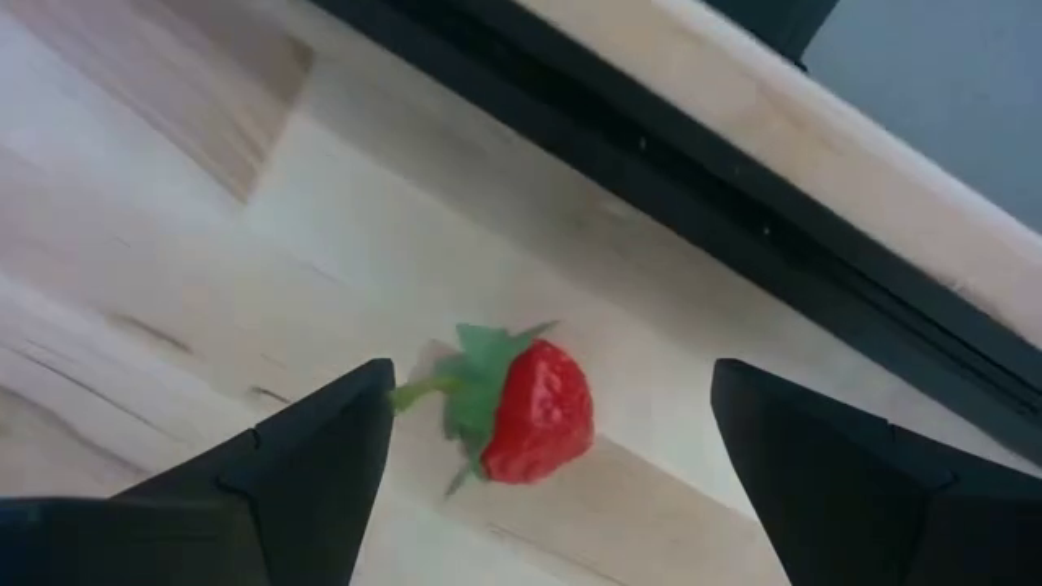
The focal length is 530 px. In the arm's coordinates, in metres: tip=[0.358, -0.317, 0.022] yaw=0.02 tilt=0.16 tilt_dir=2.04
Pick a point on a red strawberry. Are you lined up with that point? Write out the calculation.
Red strawberry: pixel (529, 412)
Going straight down, the gripper lands at: (571, 345)
Offset right in the picture ≈ -0.009 m
Offset up in the picture ≈ -0.018 m
Picture right, in the arm's axes = (cos(yaw), sin(yaw)) = (cos(0.02), sin(0.02)) = (1.000, 0.020)
Picture up, in the arm's axes = (-sin(yaw), cos(yaw)) = (-0.020, 1.000)
Move = offset right * picture right + offset up * picture up = -0.009 * (1.000, 0.020) + (-0.018) * (-0.020, 1.000) = (-0.009, -0.018) m
Goal = tip + move = (0.358, -0.317) + (-0.009, -0.018) = (0.349, -0.335) m
Length of the move = sqrt((-0.009)^2 + (-0.018)^2) = 0.02012 m
Lined up (within 0.02 m)? 0.02012 >= 0.02, so no
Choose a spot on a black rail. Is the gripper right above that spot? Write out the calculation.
Black rail: pixel (684, 179)
Going straight down, the gripper lands at: (571, 345)
Offset right in the picture ≈ 0.026 m
Offset up in the picture ≈ 0.040 m
Picture right, in the arm's axes = (cos(yaw), sin(yaw)) = (cos(0.02), sin(0.02)) = (1.000, 0.020)
Picture up, in the arm's axes = (-sin(yaw), cos(yaw)) = (-0.020, 1.000)
Move = offset right * picture right + offset up * picture up = 0.026 * (1.000, 0.020) + 0.040 * (-0.020, 1.000) = (0.025, 0.041) m
Goal = tip + move = (0.358, -0.317) + (0.025, 0.041) = (0.383, -0.276) m
Length of the move = sqrt(0.025^2 + 0.041^2) = 0.048 m
Lined up (within 0.02 m)? 0.048 >= 0.02, so no
